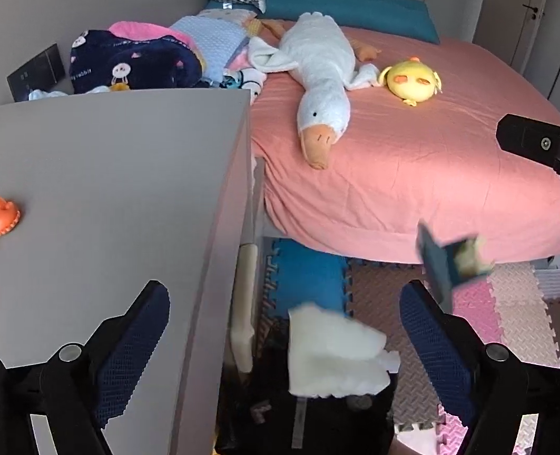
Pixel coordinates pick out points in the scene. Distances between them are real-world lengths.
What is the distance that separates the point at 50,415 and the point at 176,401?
130 mm

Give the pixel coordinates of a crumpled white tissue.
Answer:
[335, 358]

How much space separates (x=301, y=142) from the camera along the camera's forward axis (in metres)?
0.781

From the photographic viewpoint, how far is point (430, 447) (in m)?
0.699

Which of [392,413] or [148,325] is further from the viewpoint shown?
[392,413]

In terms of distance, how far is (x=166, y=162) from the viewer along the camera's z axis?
0.298 m

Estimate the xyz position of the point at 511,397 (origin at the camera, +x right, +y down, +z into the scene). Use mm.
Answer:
(53, 41, 54)

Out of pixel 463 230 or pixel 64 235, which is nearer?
pixel 64 235

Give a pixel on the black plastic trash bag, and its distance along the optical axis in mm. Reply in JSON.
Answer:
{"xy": [311, 440], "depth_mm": 714}

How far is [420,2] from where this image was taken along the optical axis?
163.2 cm

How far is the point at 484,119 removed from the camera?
0.990m

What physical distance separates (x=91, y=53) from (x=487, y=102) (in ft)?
4.565

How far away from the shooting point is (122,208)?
25.8 cm

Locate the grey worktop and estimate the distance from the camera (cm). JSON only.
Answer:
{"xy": [85, 208], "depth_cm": 25.5}

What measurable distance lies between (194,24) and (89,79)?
57.9 centimetres

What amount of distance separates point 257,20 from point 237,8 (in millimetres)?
227

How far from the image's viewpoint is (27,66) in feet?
1.475

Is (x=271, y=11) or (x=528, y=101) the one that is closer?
(x=528, y=101)

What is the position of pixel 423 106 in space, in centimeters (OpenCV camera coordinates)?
(49.6, -41.5, 99.2)

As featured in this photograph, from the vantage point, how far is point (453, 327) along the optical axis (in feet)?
0.268
